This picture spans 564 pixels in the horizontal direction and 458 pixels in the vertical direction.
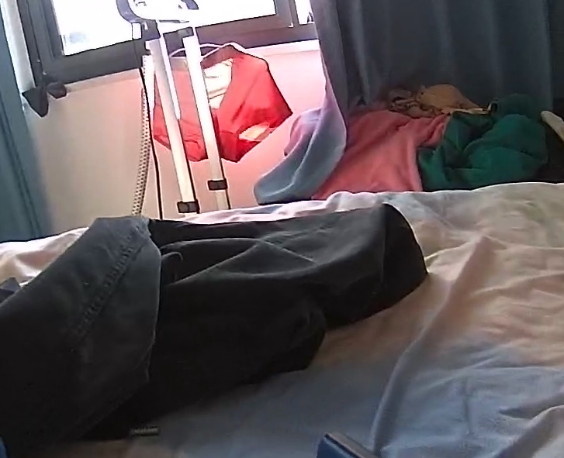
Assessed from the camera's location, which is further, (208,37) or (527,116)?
(208,37)

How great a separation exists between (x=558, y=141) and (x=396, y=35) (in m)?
0.589

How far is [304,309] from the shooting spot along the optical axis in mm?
439

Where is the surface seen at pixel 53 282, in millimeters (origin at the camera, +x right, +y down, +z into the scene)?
(-154, 34, 367)

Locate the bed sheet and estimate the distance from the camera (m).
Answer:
(541,352), 0.442 m

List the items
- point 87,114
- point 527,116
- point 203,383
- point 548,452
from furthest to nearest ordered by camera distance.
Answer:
point 87,114 > point 527,116 > point 203,383 > point 548,452

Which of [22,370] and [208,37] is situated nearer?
[22,370]

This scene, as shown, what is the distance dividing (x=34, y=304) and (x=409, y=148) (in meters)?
1.244

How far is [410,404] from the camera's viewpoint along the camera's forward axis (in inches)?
15.35

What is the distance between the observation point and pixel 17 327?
1.106 ft

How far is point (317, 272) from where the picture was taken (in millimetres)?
458

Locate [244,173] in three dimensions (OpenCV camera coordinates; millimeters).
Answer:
(-101, -155, 1606)

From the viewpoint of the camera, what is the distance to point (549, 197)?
0.757 metres

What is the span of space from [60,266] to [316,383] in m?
0.207

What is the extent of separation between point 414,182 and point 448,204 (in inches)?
24.26

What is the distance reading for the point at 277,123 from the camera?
1.493m

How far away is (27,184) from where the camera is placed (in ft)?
6.027

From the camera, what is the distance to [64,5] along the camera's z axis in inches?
73.31
